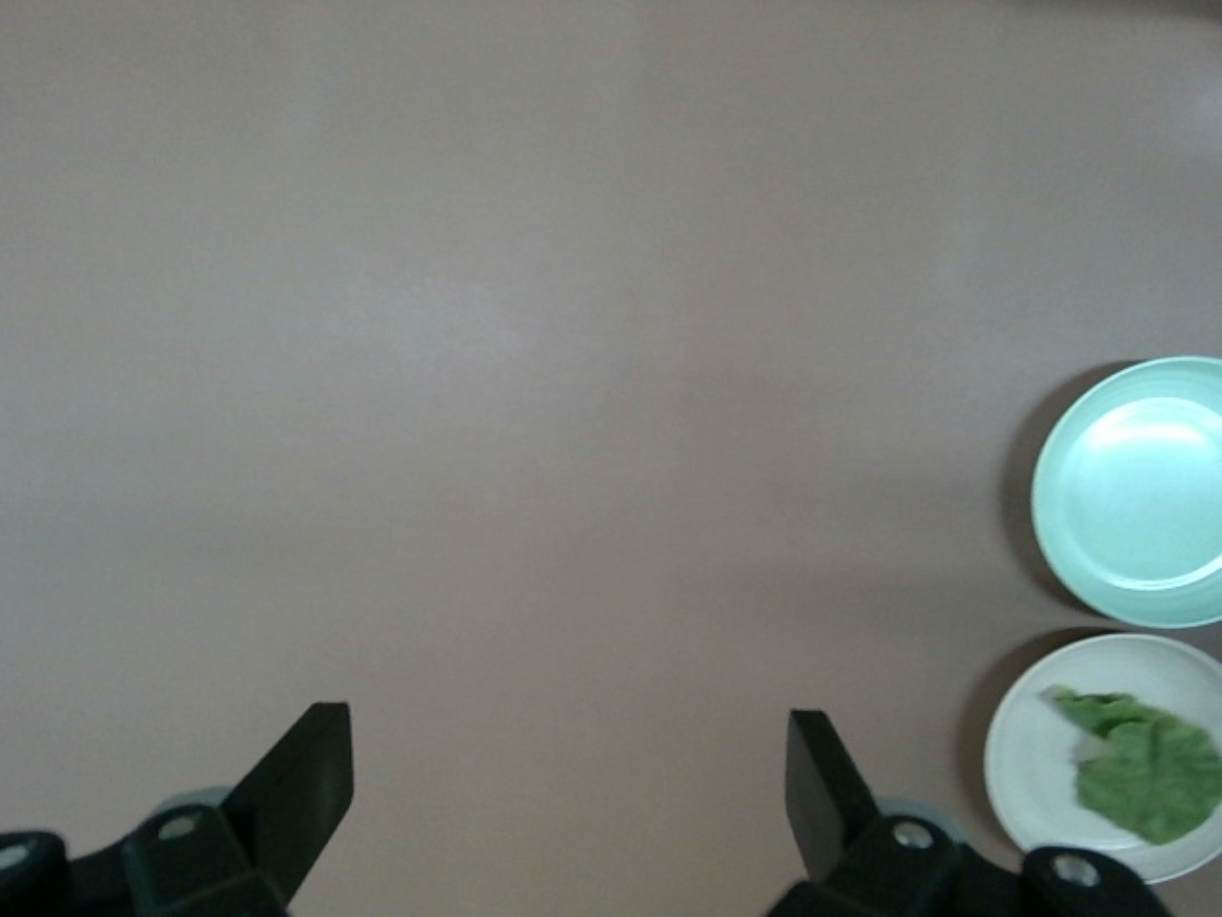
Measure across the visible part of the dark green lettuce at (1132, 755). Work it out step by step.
Actual size ≈ 9.3 cm
Edges: (1104, 816), (1155, 709)
Size in the image = √((1155 − 1104)² + (816 − 709)²) = 119 px
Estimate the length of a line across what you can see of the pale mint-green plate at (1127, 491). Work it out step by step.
Actual size ≈ 18.8 cm
Edges: (1127, 369), (1127, 621)
Size in the image = 621 − 369 = 252 px
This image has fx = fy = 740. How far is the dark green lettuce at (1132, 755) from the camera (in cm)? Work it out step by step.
Depth = focal length × actual size ÷ size in the image = 740 × 9.3 ÷ 119 = 57.8 cm
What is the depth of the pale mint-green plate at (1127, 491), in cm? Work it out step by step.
Depth = focal length × actual size ÷ size in the image = 740 × 18.8 ÷ 252 = 55.2 cm
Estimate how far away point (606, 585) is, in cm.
59.6
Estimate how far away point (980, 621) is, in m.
0.58
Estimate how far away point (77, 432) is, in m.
0.62
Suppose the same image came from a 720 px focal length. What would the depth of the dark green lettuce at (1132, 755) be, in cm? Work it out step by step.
Depth = focal length × actual size ÷ size in the image = 720 × 9.3 ÷ 119 = 56.3 cm
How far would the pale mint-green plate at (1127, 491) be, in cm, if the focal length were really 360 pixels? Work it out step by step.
Depth = focal length × actual size ÷ size in the image = 360 × 18.8 ÷ 252 = 26.9 cm
